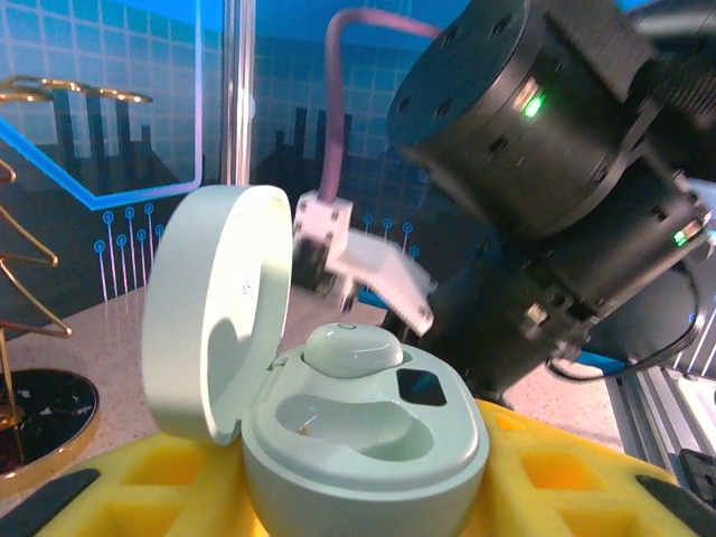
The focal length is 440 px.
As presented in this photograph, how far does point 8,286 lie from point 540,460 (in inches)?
24.68

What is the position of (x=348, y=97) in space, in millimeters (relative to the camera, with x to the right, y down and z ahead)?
(-16, -283, 724)

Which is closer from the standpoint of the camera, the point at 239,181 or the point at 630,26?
the point at 630,26

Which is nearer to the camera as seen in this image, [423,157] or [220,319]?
[220,319]

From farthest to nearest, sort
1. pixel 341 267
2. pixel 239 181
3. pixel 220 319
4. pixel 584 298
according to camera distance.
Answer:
pixel 239 181
pixel 341 267
pixel 584 298
pixel 220 319

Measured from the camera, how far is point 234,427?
0.216 ft

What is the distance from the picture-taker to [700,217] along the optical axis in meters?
0.15

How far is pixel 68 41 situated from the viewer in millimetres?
513

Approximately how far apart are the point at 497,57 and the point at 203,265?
0.338 ft

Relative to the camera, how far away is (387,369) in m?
0.08

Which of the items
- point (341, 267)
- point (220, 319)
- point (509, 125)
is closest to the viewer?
point (220, 319)

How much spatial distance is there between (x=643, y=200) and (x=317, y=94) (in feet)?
2.21

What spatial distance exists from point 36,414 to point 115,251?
1.000 ft

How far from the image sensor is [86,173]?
573 millimetres

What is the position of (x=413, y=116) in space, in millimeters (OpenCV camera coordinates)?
(18, -49, 140)

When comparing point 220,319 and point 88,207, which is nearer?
point 220,319

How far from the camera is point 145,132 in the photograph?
642 millimetres

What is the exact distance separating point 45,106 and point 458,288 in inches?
21.92

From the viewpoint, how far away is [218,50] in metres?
0.73

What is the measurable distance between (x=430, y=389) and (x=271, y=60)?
2.609 feet

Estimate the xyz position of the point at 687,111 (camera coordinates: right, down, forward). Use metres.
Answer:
(0.102, -0.048, 0.133)

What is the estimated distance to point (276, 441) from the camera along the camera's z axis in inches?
2.37

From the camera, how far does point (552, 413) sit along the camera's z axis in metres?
0.52
